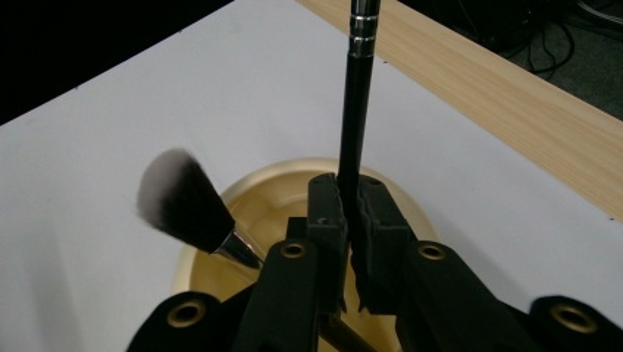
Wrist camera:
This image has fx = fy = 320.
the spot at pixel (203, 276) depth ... 0.117 m
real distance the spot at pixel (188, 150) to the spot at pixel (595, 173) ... 0.317 m
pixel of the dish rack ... not in the image
